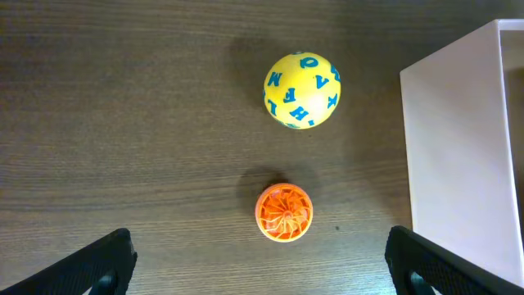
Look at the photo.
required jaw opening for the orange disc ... 2.0 in
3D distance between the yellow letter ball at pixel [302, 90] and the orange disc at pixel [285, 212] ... 4.1 in
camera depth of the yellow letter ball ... 8.1 in
